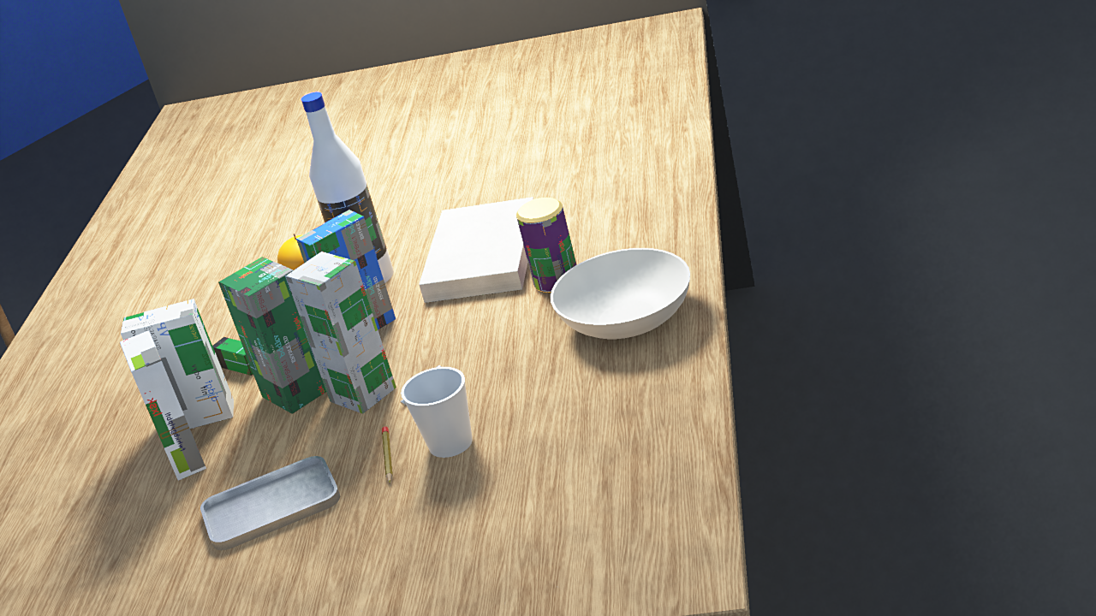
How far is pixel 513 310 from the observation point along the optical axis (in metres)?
2.132

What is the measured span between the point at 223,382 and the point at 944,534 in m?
1.202

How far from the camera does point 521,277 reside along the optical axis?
2181 mm

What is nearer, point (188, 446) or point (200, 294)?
point (188, 446)

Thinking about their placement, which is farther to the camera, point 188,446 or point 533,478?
point 188,446

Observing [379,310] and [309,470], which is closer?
[309,470]

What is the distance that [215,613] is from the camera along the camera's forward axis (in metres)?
1.710

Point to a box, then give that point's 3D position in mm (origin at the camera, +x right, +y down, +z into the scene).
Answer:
(475,252), at (-106, -81, 2229)

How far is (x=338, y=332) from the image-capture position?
1.929 m

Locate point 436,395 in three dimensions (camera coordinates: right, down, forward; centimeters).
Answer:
(-13.8, 10.9, 189.1)

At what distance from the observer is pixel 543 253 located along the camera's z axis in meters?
2.110

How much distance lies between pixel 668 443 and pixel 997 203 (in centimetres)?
180.4

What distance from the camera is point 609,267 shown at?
210.3 cm

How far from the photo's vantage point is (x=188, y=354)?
1.994 m

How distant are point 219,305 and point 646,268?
0.681 meters

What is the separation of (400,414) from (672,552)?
0.484 m

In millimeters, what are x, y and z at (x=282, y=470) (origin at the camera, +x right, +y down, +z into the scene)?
(-330, 203, 1901)

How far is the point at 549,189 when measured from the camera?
2.424m
